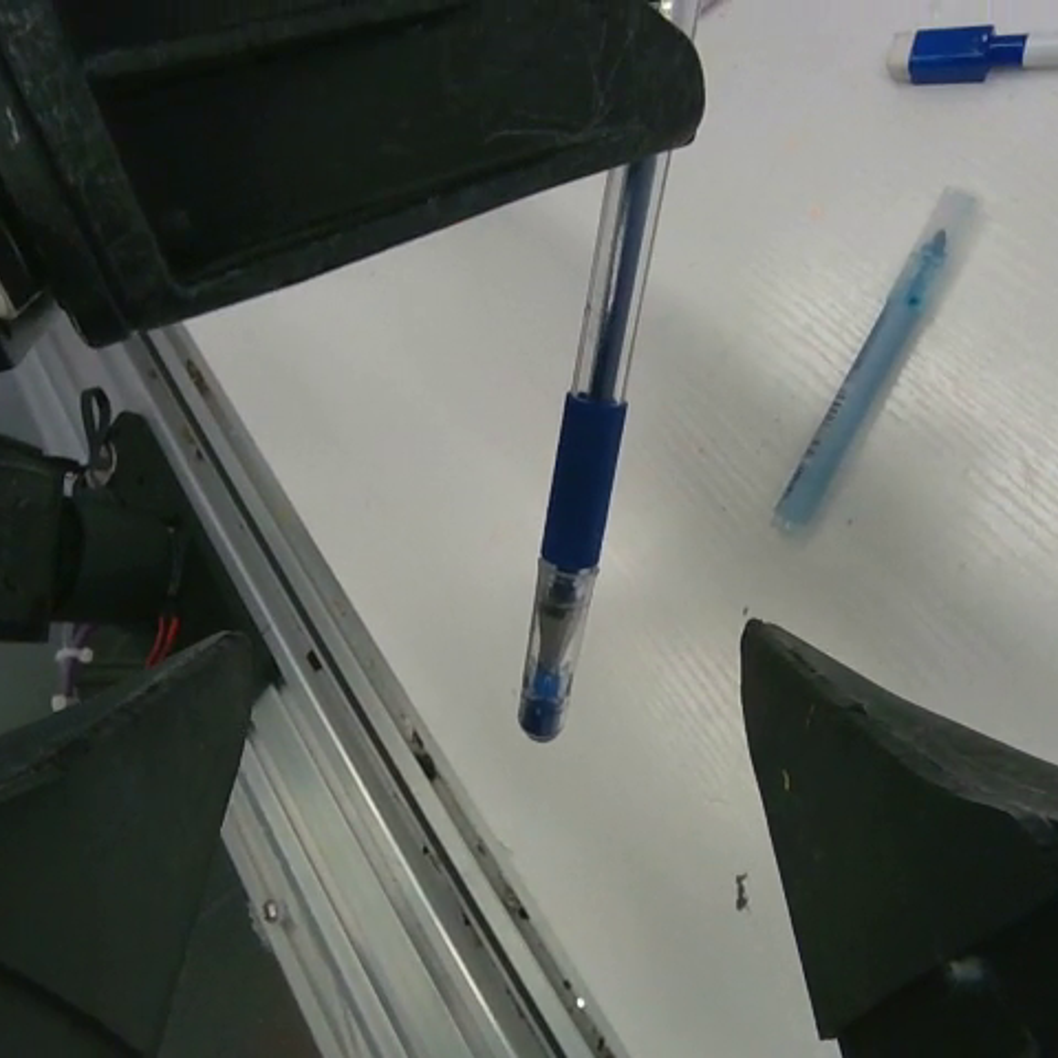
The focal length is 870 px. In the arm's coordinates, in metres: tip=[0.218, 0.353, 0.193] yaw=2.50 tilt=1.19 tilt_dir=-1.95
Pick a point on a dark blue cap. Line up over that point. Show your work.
Dark blue cap: at (951, 49)
Going straight down, the gripper lands at: (527, 652)
Error right in the image ≈ 0.076 m
Error up in the image ≈ 0.193 m
Image right, in the arm's axes = (cos(yaw), sin(yaw)) = (cos(2.50), sin(2.50)) = (-0.801, 0.598)
Image up, in the arm's axes = (-sin(yaw), cos(yaw)) = (-0.598, -0.801)
Move = error right × image right + error up × image up = 0.076 × (-0.801, 0.598) + 0.193 × (-0.598, -0.801) = (-0.176, -0.109) m
Target = tip + move = (0.218, 0.353) + (-0.176, -0.109) = (0.042, 0.244) m
Distance to move = √((-0.176)² + (-0.109)²) = 0.207 m
Lined up before the move (within 0.02 m)? 0.207 ≥ 0.02, so no
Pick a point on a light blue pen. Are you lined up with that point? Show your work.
Light blue pen: at (873, 364)
Going straight down, the gripper lands at: (527, 652)
Error right in the image ≈ 0.040 m
Error up in the image ≈ 0.100 m
Image right, in the arm's axes = (cos(yaw), sin(yaw)) = (cos(2.50), sin(2.50)) = (-0.801, 0.598)
Image up, in the arm's axes = (-sin(yaw), cos(yaw)) = (-0.598, -0.801)
Move = error right × image right + error up × image up = 0.040 × (-0.801, 0.598) + 0.100 × (-0.598, -0.801) = (-0.092, -0.056) m
Target = tip + move = (0.218, 0.353) + (-0.092, -0.056) = (0.126, 0.297) m
Distance to move = √((-0.092)² + (-0.056)²) = 0.108 m
Lined up (within 0.02 m)? 0.108 ≥ 0.02, so no
